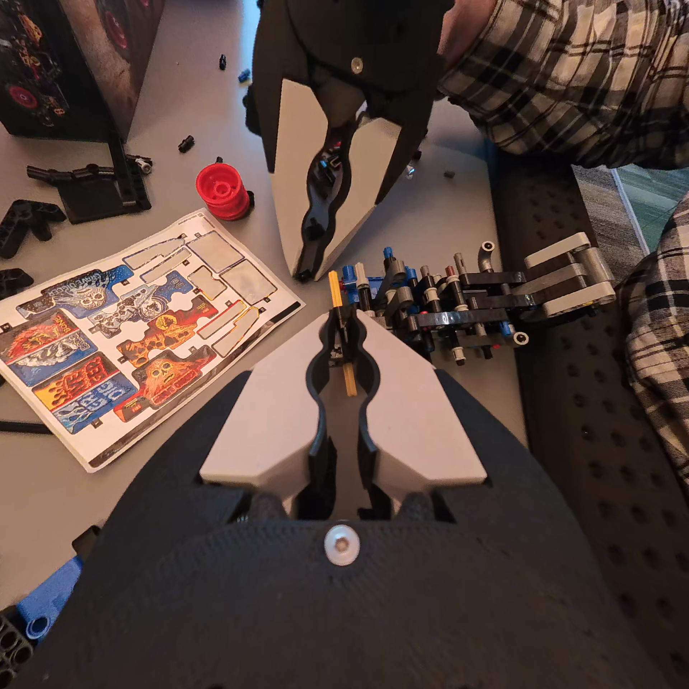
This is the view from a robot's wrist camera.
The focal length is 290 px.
Q1. What's the range from the camera to pixel (48, 505) (centimetres)? Roughly is fine. Tell me briefly.
A1. Maybe 13 cm.

Q2. Please identify which of pixel (94, 303) and pixel (7, 517) is nearest the camera. Tell me briefly.
A2. Going with pixel (7, 517).

Q3. Please tell me the depth of pixel (163, 210) as seen from the camera. [centimetres] Roughly is fine. Tell me briefly.
A3. About 21 cm from the camera.

Q4. Report the depth value at pixel (309, 318). [centimetres] Roughly is fine. Tell me briefly.
A4. 20 cm.

